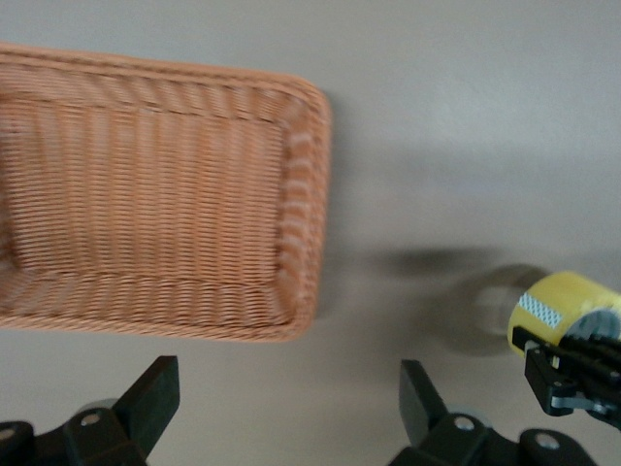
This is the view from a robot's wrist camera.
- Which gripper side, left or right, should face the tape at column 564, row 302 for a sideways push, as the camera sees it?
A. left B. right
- B. right
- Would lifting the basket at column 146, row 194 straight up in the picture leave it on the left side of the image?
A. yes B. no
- A. yes
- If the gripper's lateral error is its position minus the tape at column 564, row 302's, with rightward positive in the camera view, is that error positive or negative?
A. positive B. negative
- B. negative
